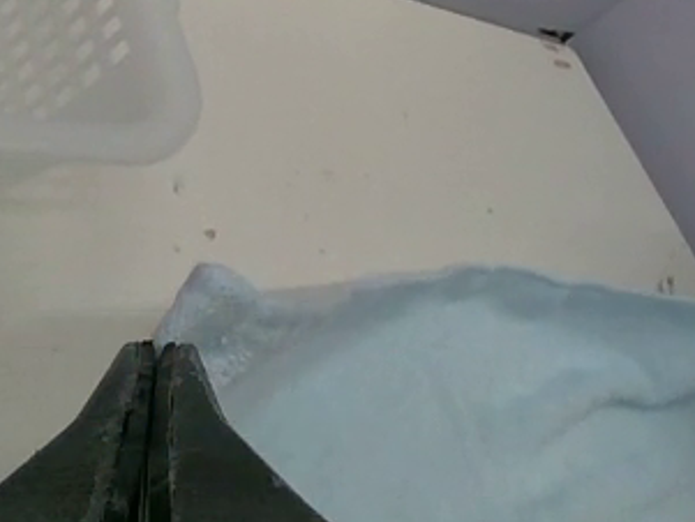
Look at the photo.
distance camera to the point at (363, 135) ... 0.542 m
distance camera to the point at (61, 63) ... 0.300 m
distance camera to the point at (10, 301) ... 0.317 m
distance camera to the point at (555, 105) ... 0.769 m
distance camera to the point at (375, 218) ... 0.507 m
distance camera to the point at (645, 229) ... 0.763 m
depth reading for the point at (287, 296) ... 0.418 m
